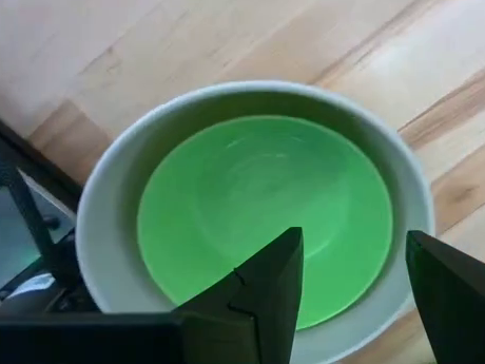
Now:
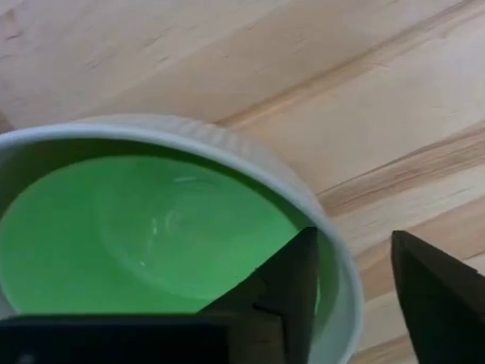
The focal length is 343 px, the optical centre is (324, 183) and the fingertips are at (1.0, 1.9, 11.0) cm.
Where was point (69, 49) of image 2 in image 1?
[154, 68]
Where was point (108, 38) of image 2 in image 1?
[182, 55]
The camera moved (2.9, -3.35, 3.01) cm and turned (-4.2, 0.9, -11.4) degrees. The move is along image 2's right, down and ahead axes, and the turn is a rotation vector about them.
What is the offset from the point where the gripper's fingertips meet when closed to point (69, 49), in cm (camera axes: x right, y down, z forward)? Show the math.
In image 1: (154, 68)
Lens distortion: small
Corrected for the turn = (154, 68) rotated by (4.2, -0.9, 11.4) degrees = (171, 5)
Shift in x = 171 - 69 = 102 px
Pixels from centre = 171 - 324 = -153 px
Depth = (focal length × move right - pixels from centre × move ahead) / shift = (343 × 2.9 - (-153) × 3.01) / 102 = (994.7 - (-460.53)) / 102 = 1455.23 / 102 = 14.3 cm
Right of the camera ≈ -10.8 cm
Down from the camera ≈ -5.7 cm
Offset = (right, down, depth) - fingertips = (-10.8, -5.7, 14.3) - (1.0, 1.9, 11.0) = (-11.8, -7.6, 3.3) cm
Would the fingertips close on that exact spot? no
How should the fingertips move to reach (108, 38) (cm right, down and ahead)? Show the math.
In image 1: (182, 55)
Lens distortion: small
Corrected for the turn = (182, 55) rotated by (4.2, -0.9, 11.4) degrees = (203, -3)
Shift in x = 203 - 108 = 95 px
Pixels from centre = 203 - 324 = -121 px
Depth = (focal length × move right - pixels from centre × move ahead) / shift = (343 × 2.9 - (-121) × 3.01) / 95 = (994.7 - (-364.21)) / 95 = 1358.91 / 95 = 14.3 cm
Right of the camera ≈ -9.2 cm
Down from the camera ≈ -6.1 cm
Offset = (right, down, depth) - fingertips = (-9.2, -6.1, 14.3) - (1.0, 1.9, 11.0) = (-10.2, -8.0, 3.3) cm
Would the fingertips close on that exact spot? no
